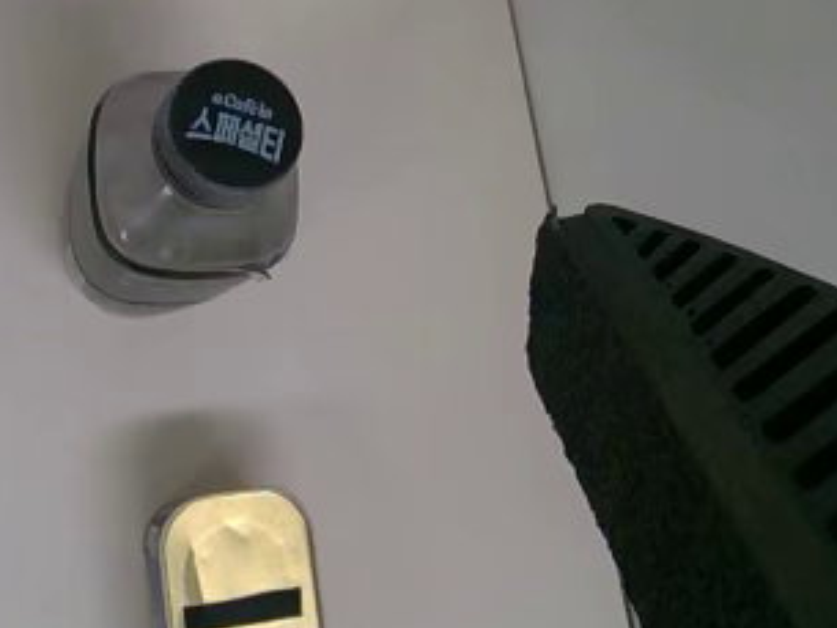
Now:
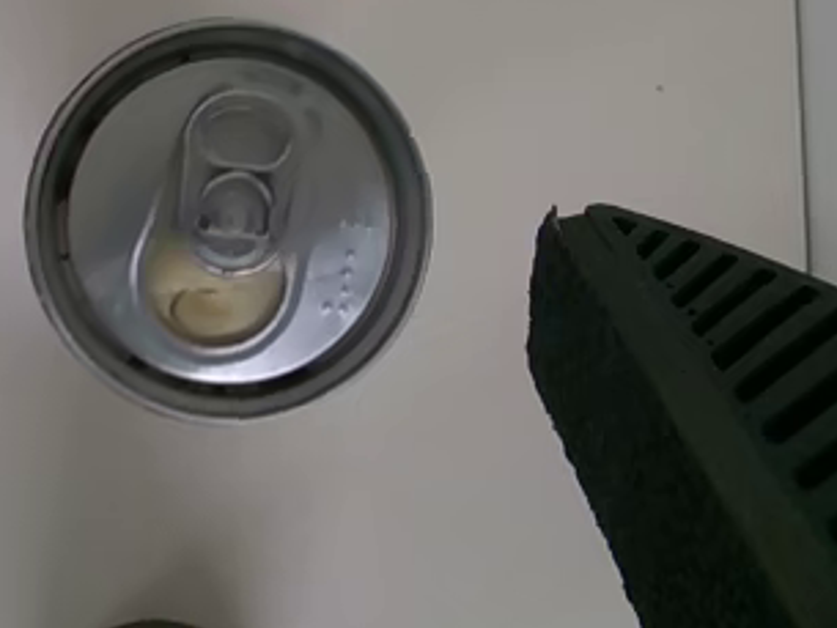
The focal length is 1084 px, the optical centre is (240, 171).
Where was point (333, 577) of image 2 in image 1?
hidden
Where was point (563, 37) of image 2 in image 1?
out of view
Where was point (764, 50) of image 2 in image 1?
out of view
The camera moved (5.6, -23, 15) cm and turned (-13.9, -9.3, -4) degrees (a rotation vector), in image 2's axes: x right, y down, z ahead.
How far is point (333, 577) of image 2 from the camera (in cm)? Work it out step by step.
Same point in image 1: hidden, so can't triangulate
Depth by eye ≈ 29.9 cm
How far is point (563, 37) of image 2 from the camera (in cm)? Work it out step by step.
Same point in image 1: out of view, so can't triangulate
Depth by eye ≈ 30.9 cm
